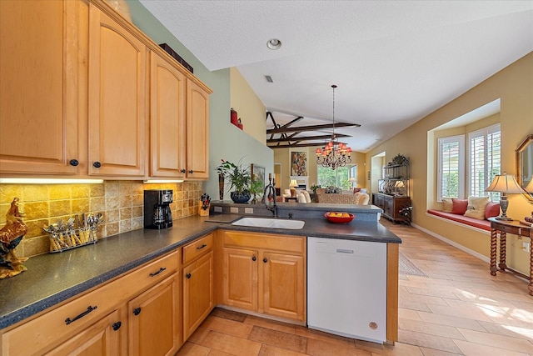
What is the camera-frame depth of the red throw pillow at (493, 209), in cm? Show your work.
Edges: (491, 202), (491, 217)
Physical span across the line of sight ≈ 27.6 cm
Span in pixels = 217 - 202 = 15 px
Focal length ≈ 210 px
Depth = focal length · physical span / span in pixels = 210 · 27.6 / 15 = 386.4 cm
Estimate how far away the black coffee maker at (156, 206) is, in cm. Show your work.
Edges: (158, 189), (158, 229)
Physical span across the line of sight ≈ 34.3 cm
Span in pixels = 229 - 189 = 40 px
Depth = focal length · physical span / span in pixels = 210 · 34.3 / 40 = 180.1 cm
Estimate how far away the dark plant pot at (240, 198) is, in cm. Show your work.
Edges: (230, 197), (250, 197)
Physical span across the line of sight ≈ 26.0 cm
Span in pixels = 250 - 230 = 20 px
Depth = focal length · physical span / span in pixels = 210 · 26.0 / 20 = 273.0 cm
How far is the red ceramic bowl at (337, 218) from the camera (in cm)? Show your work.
Edges: (324, 216), (354, 217)
Physical span across the line of sight ≈ 29.8 cm
Span in pixels = √((354 - 324)² + (217 - 216)²) = 30 px
Depth = focal length · physical span / span in pixels = 210 · 29.8 / 30 = 208.6 cm
